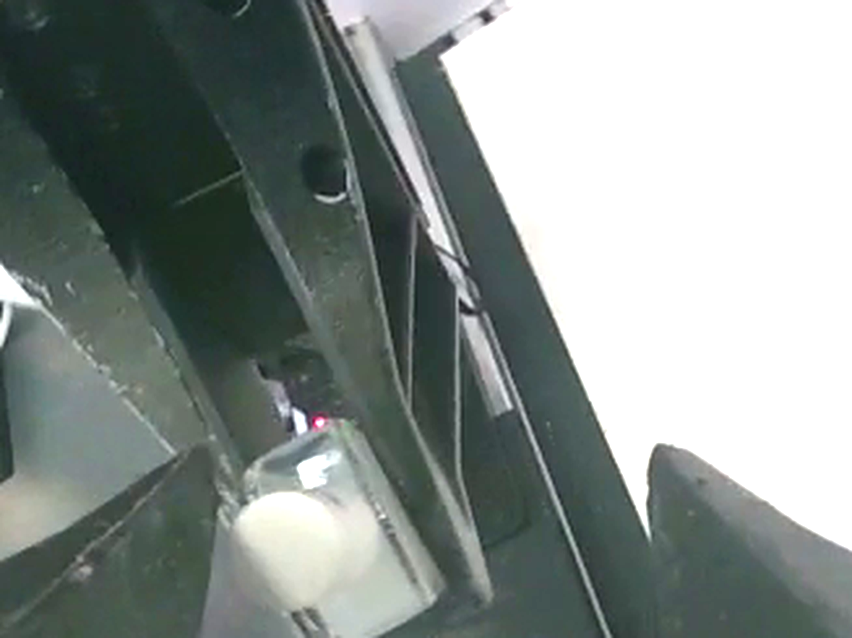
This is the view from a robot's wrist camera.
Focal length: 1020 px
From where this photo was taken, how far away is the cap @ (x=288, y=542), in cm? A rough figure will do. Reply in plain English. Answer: About 15 cm from the camera.
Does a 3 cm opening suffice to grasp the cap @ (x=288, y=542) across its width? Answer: yes
